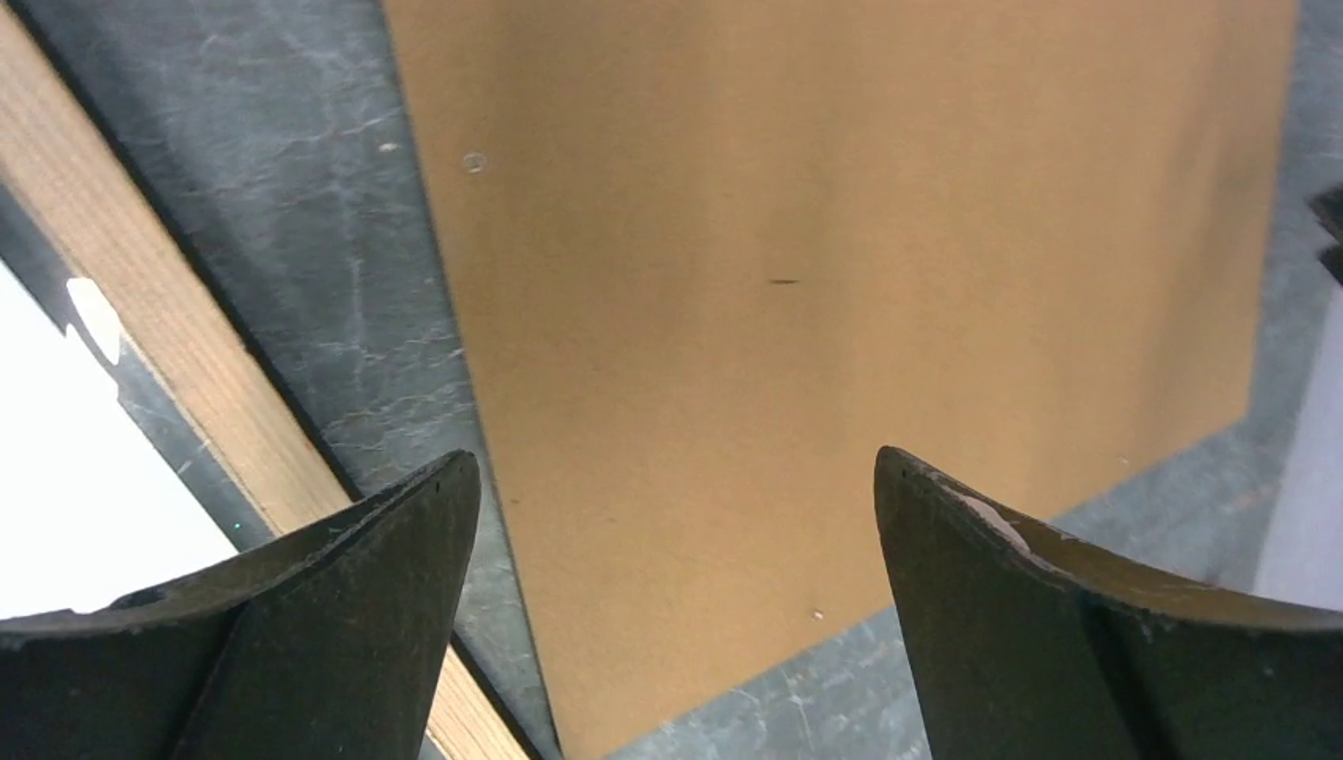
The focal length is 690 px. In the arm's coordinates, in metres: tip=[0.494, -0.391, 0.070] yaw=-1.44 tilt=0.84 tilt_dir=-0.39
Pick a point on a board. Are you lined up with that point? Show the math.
Board: at (824, 317)
Going straight down, the gripper lands at: (583, 418)
Error right in the image ~ 0.085 m
Error up in the image ~ 0.024 m
Image right, in the arm's axes = (cos(yaw), sin(yaw)) = (cos(-1.44), sin(-1.44)) = (0.130, -0.991)
Image up, in the arm's axes = (-sin(yaw), cos(yaw)) = (0.991, 0.130)
Move = error right * image right + error up * image up = 0.085 * (0.130, -0.991) + 0.024 * (0.991, 0.130) = (0.035, -0.081) m
New position = tip + move = (0.494, -0.391) + (0.035, -0.081) = (0.529, -0.472) m
Distance to move = sqrt(0.035**2 + (-0.081)**2) = 0.088 m
Lined up (within 0.02 m)? 0.088 >= 0.02, so no
